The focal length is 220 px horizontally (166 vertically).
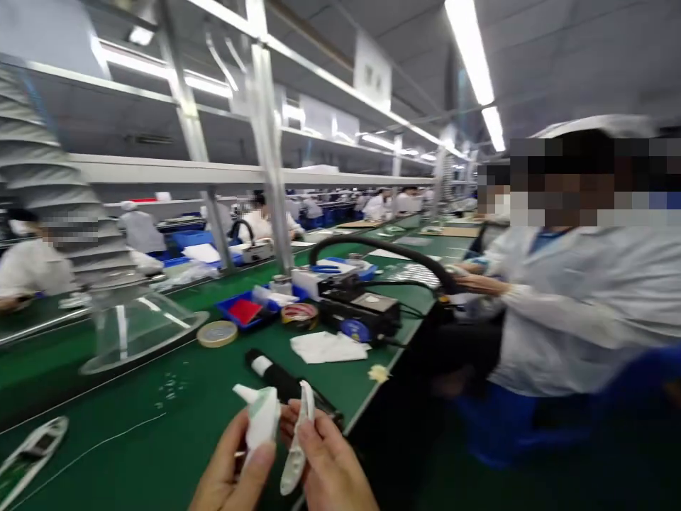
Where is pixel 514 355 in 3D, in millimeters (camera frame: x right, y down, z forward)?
(462, 369, 750)

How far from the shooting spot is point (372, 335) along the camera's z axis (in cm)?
46.5

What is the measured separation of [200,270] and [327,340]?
26.21 inches

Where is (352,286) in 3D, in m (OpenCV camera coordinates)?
(0.022, 0.090, 0.497)

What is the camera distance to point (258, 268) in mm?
1092

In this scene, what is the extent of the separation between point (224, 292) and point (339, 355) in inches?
22.06

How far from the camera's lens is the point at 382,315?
465 mm

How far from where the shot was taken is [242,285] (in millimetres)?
871

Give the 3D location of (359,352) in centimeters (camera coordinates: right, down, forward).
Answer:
(3.3, 24.5, 44.2)

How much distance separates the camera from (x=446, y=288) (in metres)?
0.56

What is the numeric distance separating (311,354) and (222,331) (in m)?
0.21

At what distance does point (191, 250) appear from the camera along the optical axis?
0.98m

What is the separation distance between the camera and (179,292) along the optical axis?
742mm

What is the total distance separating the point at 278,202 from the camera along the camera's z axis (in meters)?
0.59

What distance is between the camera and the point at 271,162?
0.55 metres
